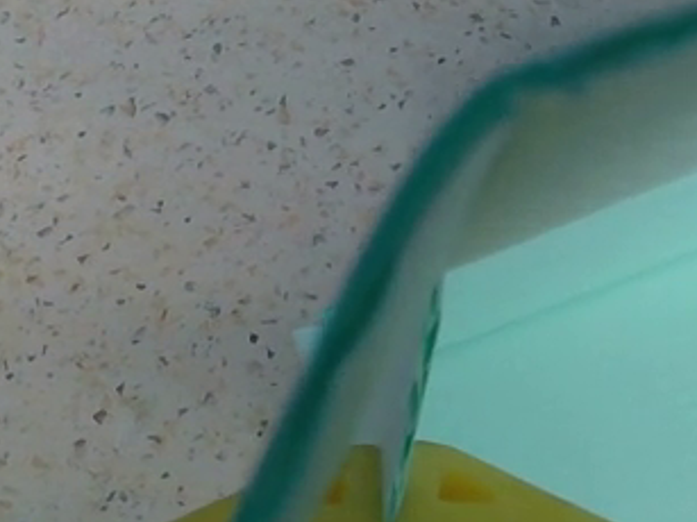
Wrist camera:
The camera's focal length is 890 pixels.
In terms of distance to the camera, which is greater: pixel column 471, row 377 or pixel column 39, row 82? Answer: pixel column 39, row 82
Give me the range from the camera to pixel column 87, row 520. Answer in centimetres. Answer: 18.7
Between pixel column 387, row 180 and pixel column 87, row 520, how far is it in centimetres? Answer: 10.2
